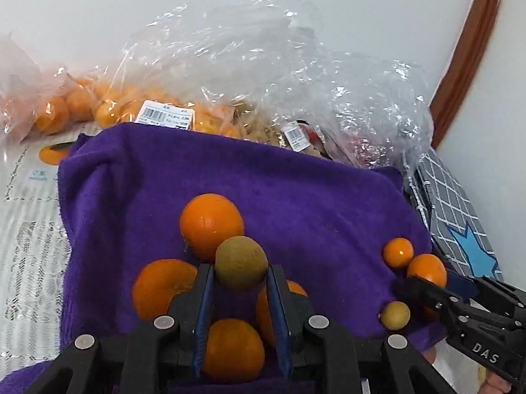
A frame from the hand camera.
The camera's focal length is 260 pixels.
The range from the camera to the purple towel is 10.4 inches.
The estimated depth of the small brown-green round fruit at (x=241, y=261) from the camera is 4.5 inches.
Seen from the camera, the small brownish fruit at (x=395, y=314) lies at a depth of 6.5 inches.
